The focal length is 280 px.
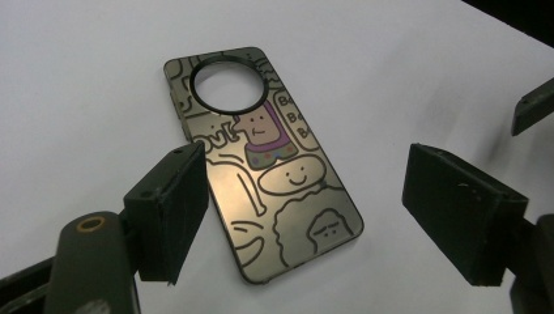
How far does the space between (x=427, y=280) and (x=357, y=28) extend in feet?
0.77

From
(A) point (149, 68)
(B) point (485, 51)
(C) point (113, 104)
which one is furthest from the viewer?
(B) point (485, 51)

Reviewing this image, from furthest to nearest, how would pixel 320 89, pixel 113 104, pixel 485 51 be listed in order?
pixel 485 51 → pixel 320 89 → pixel 113 104

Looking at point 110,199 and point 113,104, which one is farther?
point 113,104

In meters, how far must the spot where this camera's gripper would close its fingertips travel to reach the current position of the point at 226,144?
0.08

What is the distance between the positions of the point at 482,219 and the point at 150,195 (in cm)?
8.1

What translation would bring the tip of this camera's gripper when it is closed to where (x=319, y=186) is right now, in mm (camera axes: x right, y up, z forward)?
(17, -16, 65)

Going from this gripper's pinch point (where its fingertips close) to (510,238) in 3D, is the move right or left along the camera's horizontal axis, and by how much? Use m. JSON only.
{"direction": "right", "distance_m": 0.047}

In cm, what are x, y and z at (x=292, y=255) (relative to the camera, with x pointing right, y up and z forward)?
(0.8, -5.3, 15.2)

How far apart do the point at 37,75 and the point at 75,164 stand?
0.257 feet

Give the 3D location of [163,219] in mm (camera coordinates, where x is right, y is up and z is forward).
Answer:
(-27, -15, 67)

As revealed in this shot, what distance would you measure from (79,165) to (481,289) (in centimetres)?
25.6

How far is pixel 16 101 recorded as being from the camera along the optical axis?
0.18 metres

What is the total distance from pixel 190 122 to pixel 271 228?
0.09 m

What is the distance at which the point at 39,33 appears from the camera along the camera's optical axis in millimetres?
209

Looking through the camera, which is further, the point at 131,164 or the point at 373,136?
the point at 373,136

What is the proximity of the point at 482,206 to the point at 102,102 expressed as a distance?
8.38 inches

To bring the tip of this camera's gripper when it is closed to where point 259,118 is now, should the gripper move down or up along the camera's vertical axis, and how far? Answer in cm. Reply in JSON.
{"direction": "up", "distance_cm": 2.8}

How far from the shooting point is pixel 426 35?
0.30 meters

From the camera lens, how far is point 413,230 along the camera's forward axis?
0.609ft

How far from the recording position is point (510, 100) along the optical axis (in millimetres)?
271

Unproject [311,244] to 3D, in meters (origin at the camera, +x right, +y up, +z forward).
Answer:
(0.019, -0.048, 0.158)

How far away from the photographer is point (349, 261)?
0.552 feet

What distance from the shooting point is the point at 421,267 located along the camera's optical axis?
0.572 feet

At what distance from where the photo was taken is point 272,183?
17.1 cm

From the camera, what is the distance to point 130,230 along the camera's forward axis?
0.221 feet

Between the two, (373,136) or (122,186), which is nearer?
(122,186)
